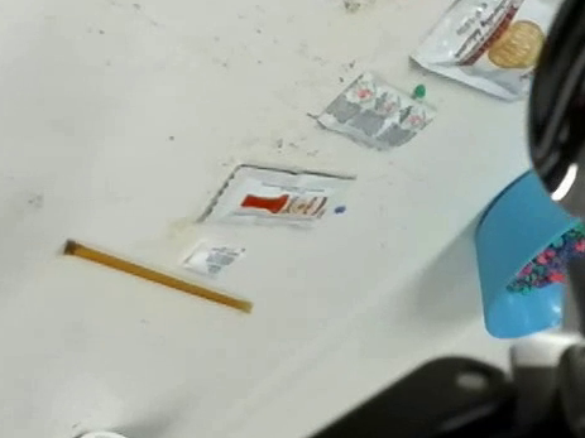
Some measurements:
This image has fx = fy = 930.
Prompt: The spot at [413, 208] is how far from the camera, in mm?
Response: approximately 610 millimetres

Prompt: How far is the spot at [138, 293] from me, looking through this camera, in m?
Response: approximately 0.545 metres

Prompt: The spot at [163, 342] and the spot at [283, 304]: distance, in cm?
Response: approximately 8.2 centimetres

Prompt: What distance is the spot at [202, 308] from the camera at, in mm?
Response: approximately 587 millimetres

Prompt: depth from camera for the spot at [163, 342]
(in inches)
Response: approximately 23.6 inches

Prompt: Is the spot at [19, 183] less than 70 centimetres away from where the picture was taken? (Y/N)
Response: Y

